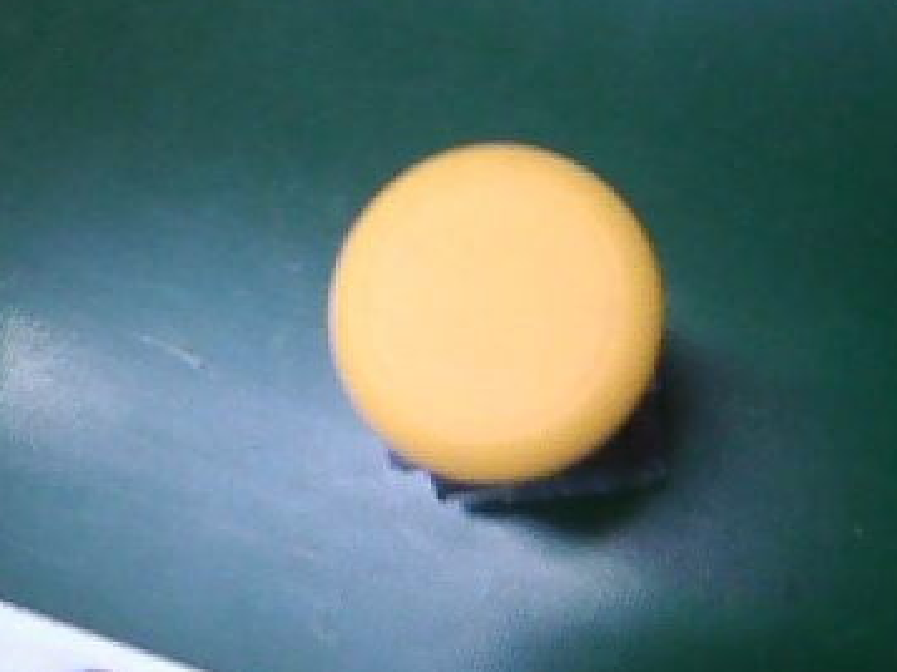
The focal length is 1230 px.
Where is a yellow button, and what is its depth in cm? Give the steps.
Position in the image: (494, 287)
Edges: (496, 144), (496, 482)
Size in pixels = 482 - 144 = 338 px
Real size ~ 4.0 cm
Distance = focal length * real size / size in pixels = 1230 * 4.0 / 338 = 14.6 cm
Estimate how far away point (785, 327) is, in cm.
20.9
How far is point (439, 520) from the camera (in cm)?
20.7
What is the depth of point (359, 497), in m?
0.208
